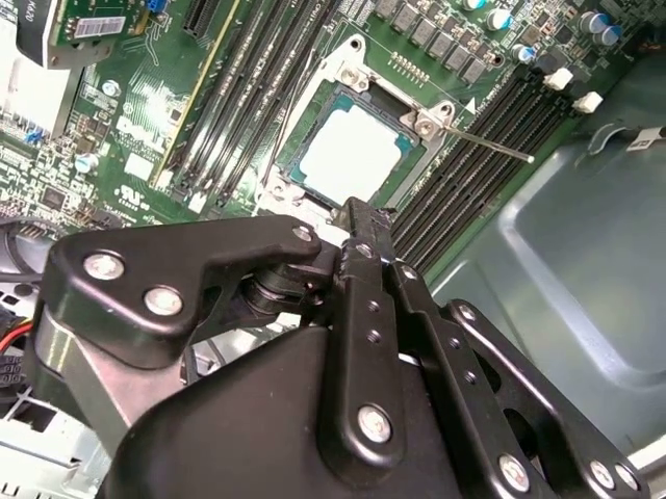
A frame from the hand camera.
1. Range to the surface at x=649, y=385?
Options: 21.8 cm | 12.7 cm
12.7 cm
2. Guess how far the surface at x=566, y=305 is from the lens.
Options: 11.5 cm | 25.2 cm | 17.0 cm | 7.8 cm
17.0 cm
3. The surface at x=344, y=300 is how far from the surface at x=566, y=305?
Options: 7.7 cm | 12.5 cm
12.5 cm
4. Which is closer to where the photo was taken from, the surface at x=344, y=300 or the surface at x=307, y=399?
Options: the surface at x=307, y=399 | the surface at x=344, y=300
the surface at x=307, y=399
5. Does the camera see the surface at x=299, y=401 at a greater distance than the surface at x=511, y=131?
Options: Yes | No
No
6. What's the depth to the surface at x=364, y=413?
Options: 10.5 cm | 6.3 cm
6.3 cm
